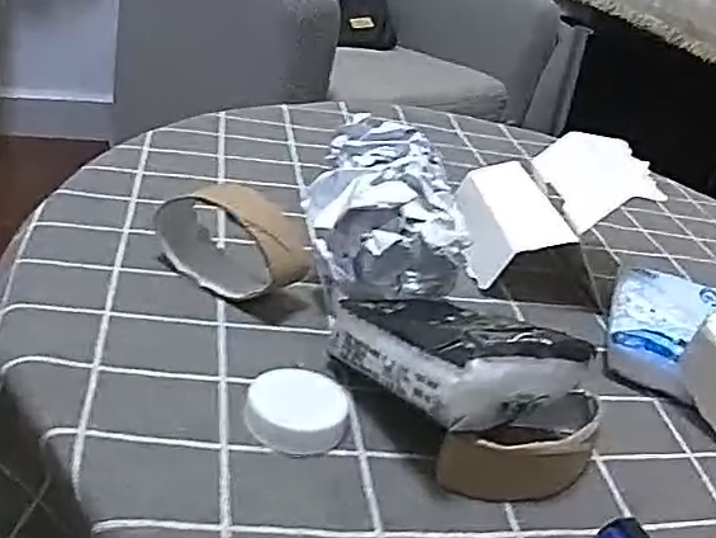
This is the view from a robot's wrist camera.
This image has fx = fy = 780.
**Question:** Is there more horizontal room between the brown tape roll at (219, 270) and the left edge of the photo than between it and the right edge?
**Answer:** no

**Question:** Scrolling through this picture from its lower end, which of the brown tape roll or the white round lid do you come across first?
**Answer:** the white round lid

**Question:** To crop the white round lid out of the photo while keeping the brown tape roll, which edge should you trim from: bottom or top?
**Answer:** bottom

